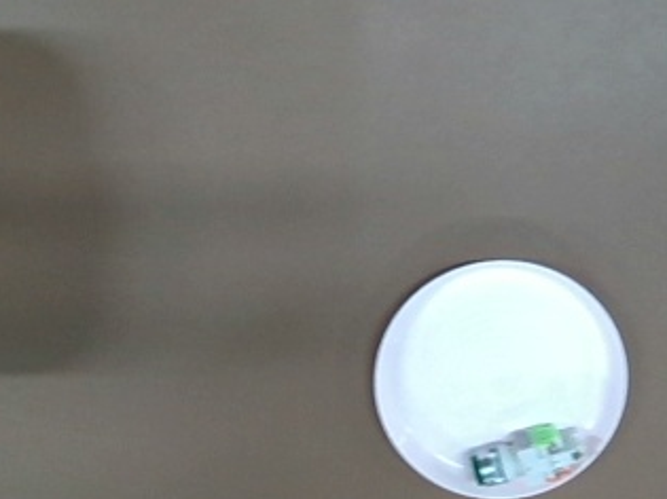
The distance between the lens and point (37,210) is sixty-three centimetres.
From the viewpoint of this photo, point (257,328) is sixty-two centimetres away.
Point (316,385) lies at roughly sixty-three centimetres from the camera.
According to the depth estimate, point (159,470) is sixty-five centimetres from the camera.
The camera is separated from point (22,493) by sixty-seven centimetres.
